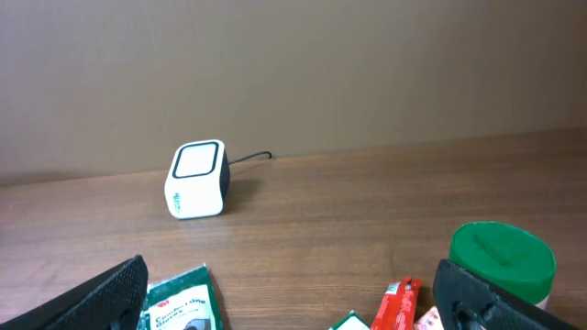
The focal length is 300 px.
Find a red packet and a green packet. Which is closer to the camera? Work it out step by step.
Red packet: pixel (402, 308), depth ≈ 25.2 cm
Green packet: pixel (180, 305), depth ≈ 29.3 cm
Depths: 25.2 < 29.3
Closer to the camera: red packet
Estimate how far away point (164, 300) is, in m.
0.308
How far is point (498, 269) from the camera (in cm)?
20.7
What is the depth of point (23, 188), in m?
0.697
